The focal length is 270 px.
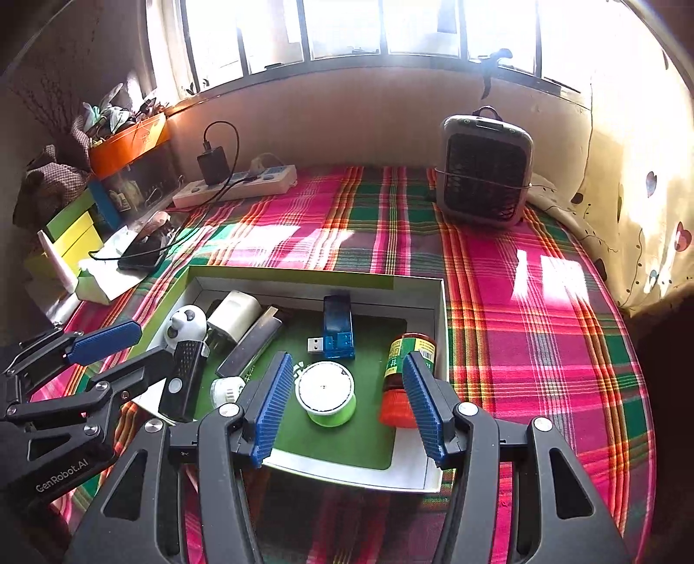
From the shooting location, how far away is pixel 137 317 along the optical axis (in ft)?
0.819

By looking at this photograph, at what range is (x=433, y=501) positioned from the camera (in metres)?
0.117

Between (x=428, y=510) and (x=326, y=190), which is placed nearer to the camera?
(x=428, y=510)

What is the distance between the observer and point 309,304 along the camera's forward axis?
23.1 cm

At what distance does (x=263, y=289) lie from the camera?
9.38 inches

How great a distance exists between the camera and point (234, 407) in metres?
0.077

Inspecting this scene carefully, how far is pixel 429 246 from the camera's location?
0.281m

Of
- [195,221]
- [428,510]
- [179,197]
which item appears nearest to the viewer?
[428,510]

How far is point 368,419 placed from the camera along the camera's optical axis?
0.528 feet

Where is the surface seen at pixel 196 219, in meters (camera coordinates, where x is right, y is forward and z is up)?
(-0.256, 0.398, 0.123)

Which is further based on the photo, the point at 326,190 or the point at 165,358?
the point at 326,190

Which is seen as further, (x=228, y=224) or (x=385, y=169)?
(x=385, y=169)

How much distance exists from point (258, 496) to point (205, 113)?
67.7cm

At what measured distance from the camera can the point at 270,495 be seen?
0.128 meters

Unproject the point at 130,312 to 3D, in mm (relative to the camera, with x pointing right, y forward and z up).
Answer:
(-271, 257, -27)

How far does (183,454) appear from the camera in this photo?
62 millimetres

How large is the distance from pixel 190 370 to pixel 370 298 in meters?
0.154

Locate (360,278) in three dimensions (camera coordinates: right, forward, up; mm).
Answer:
(12, 208, 10)

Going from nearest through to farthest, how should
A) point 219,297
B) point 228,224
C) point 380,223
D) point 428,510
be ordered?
1. point 428,510
2. point 219,297
3. point 380,223
4. point 228,224

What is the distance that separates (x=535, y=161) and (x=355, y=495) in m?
0.560

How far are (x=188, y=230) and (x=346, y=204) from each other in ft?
0.848

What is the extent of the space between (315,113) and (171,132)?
38.8 cm

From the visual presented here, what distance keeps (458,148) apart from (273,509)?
369 mm
